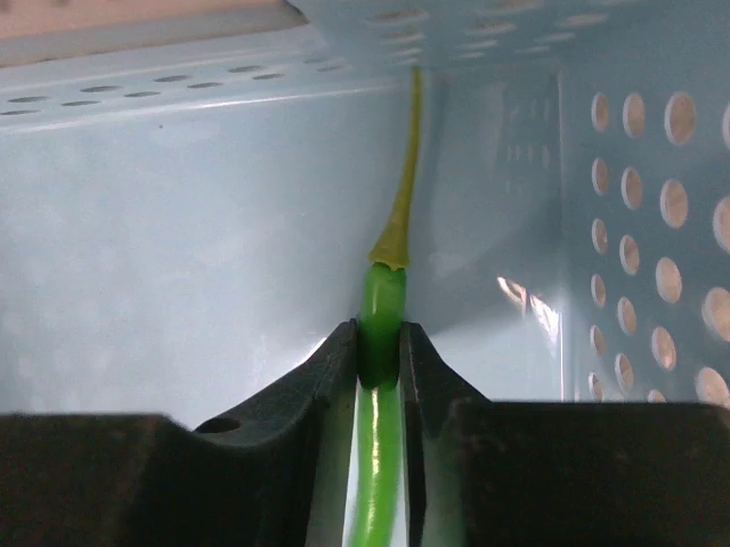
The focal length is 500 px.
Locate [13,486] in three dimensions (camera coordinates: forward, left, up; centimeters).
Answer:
(3.2, 2.2, -1.3)

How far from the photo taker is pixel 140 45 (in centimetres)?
7.0

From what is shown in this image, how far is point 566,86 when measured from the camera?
0.405ft

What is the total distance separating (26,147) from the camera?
0.471 feet

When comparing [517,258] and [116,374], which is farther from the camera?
[116,374]

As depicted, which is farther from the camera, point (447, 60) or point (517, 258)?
point (517, 258)

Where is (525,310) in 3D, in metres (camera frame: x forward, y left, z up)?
(0.149, -0.049, -0.011)

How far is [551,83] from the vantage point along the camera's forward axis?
126 millimetres

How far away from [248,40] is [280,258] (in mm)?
80

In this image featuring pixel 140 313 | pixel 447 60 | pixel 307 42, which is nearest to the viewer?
pixel 307 42

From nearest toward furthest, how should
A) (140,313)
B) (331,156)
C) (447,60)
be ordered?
(447,60) < (331,156) < (140,313)

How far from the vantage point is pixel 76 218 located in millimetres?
149

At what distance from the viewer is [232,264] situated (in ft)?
0.493

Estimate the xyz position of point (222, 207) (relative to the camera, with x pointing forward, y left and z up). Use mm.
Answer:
(145, 40, 19)

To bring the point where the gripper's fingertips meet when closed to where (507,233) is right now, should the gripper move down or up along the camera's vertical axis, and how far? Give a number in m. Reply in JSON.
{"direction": "up", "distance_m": 0.030}

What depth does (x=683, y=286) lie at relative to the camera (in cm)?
8.6

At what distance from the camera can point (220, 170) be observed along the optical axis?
0.463ft

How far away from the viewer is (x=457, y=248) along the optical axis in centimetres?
14.4

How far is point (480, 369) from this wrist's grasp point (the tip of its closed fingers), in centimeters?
3.6

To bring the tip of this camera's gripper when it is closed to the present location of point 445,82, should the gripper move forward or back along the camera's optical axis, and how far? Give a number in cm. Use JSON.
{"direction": "back", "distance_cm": 2.2}

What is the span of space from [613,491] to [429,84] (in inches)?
4.62

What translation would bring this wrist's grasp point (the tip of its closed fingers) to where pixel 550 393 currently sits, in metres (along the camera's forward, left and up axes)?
(0.009, -0.056, -0.022)

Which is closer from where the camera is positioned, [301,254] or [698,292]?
[698,292]

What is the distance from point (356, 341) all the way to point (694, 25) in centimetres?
10.0

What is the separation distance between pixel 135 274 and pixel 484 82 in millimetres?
115

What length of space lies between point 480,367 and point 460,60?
9.2 cm

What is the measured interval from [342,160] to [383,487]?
97 millimetres
